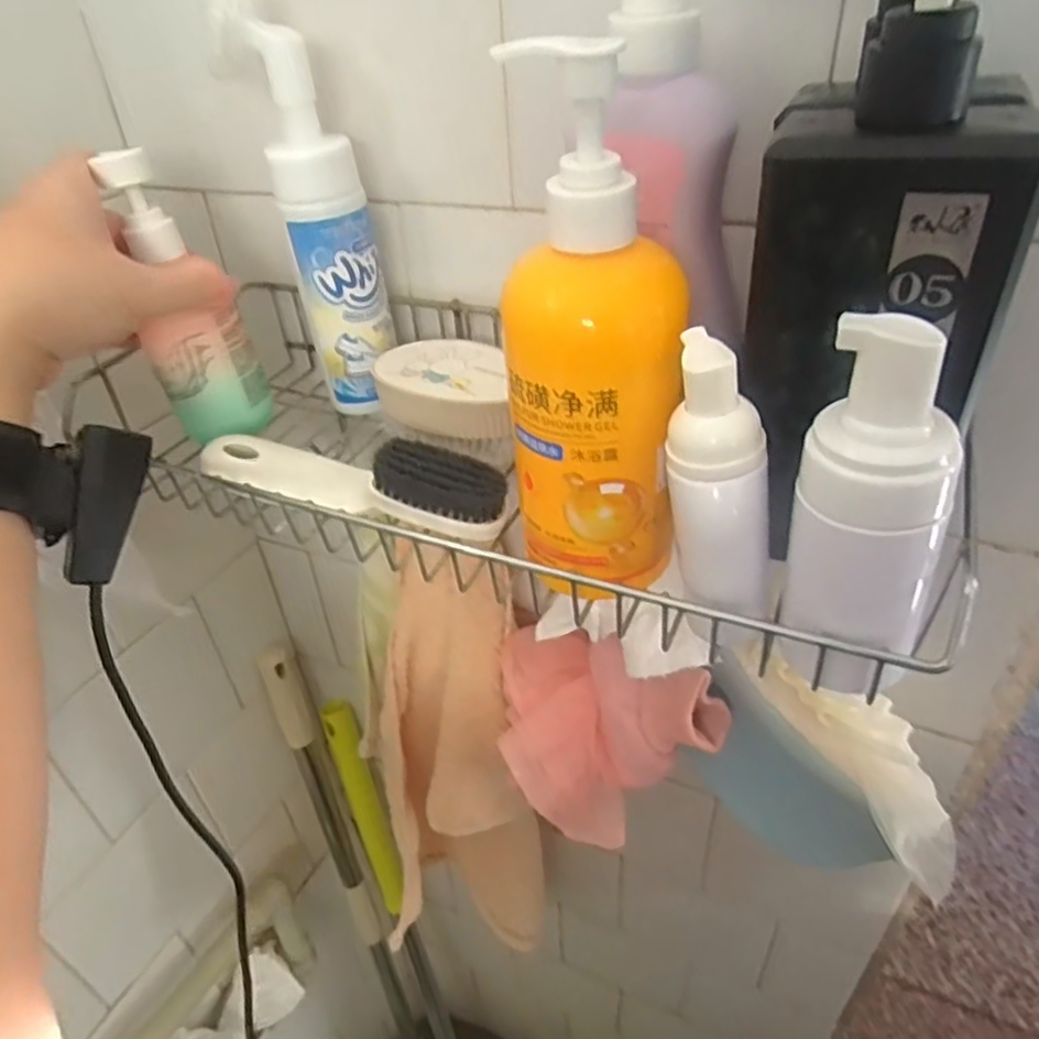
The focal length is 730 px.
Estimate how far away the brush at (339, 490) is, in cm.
36.8
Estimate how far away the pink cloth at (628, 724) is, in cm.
47.1
